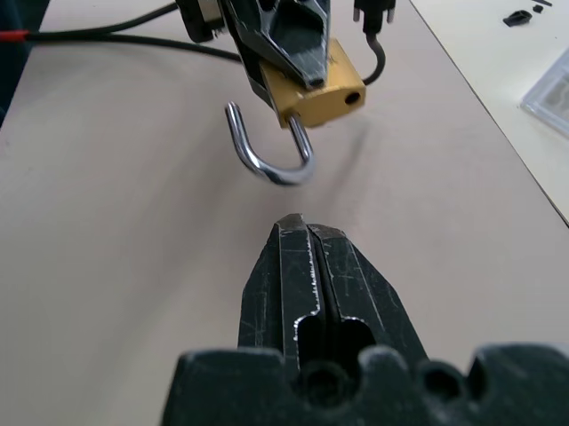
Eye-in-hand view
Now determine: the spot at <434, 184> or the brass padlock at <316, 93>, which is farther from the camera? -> the spot at <434, 184>
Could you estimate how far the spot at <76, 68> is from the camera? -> 26.5 centimetres
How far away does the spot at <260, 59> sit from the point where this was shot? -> 12.2 centimetres
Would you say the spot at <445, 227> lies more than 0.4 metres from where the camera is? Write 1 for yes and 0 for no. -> 0
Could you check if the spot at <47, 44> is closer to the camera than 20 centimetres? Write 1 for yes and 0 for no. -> 0
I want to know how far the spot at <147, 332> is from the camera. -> 17.4 centimetres
